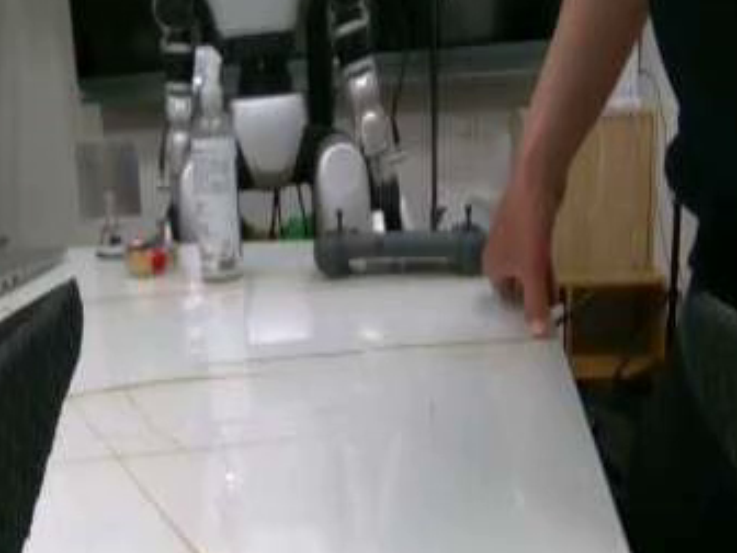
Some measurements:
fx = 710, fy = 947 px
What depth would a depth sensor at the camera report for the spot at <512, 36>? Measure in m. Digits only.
2.40
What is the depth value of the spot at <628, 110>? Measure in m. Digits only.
2.18
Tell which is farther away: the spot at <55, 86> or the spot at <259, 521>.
spot at <55, 86>
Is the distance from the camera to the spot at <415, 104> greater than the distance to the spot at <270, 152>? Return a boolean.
True
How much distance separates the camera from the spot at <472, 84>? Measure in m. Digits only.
2.50
